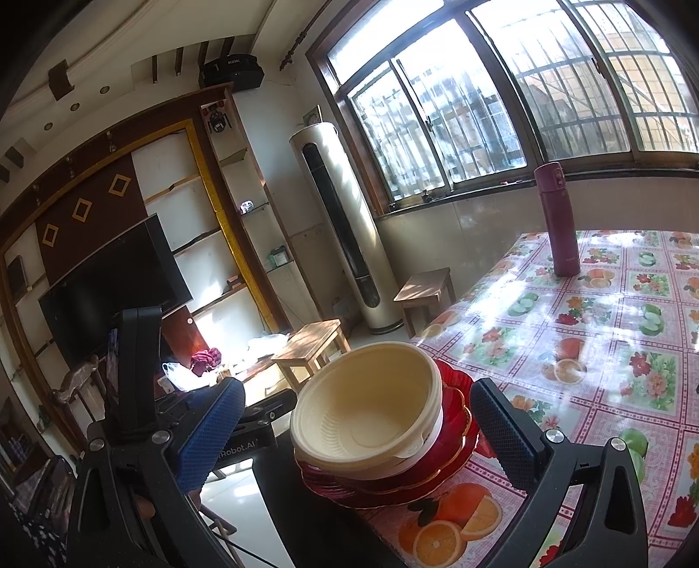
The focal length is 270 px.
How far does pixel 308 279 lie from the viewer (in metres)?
2.102

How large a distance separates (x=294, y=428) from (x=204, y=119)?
2386 millimetres

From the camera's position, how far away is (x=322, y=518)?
0.665 ft

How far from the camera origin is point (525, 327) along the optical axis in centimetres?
36.0

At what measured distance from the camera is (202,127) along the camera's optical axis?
5.129ft

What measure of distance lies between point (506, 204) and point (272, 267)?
5.510 feet

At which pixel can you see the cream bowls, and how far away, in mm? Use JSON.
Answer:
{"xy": [366, 405], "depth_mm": 268}

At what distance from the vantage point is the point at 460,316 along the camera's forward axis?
18.27 inches

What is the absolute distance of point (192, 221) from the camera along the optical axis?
66.42 inches

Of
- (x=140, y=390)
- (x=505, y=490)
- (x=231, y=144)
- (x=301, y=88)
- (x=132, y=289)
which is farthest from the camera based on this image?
(x=301, y=88)

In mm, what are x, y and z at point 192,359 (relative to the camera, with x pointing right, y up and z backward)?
(-1232, -442, -1723)

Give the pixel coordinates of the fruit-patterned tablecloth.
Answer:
(590,349)

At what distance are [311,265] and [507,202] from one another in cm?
159.0

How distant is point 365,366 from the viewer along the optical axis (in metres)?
0.286

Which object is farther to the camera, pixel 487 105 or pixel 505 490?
pixel 487 105

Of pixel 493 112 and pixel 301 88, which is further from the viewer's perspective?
pixel 301 88

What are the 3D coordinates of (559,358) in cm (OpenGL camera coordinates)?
(26.4, -7.4, -27.1)

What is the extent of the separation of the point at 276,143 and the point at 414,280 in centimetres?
160.6

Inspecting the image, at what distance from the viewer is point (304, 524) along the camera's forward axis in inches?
7.82
